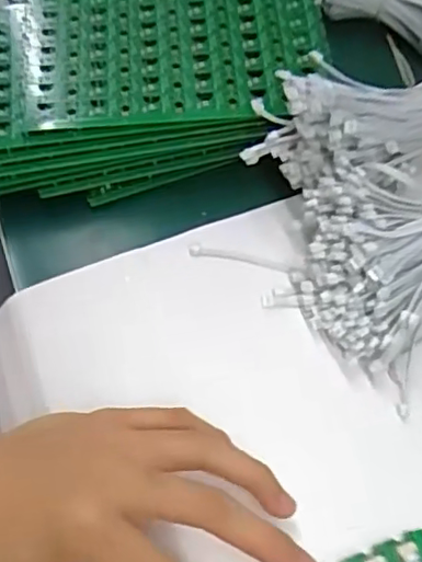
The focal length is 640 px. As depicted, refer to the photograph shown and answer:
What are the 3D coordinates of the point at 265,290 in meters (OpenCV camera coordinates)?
(0.030, 0.006, 0.364)

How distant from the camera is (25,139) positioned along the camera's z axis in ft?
1.218

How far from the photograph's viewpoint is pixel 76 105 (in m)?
0.381

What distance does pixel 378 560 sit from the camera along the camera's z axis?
0.282 metres

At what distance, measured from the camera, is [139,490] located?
25.8 centimetres

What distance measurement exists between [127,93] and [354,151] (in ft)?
0.450

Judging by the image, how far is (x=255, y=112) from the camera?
0.369 m

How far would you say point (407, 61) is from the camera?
0.472 meters

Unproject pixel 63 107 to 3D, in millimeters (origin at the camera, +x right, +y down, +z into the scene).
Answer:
(-88, -100, 378)

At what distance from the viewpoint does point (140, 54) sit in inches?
15.84

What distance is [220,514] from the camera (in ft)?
0.847

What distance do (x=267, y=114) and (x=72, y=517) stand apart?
0.784 ft

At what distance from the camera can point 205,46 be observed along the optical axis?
0.401 m

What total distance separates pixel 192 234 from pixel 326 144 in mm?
91

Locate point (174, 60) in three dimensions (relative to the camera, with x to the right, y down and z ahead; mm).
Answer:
(-23, -131, 394)
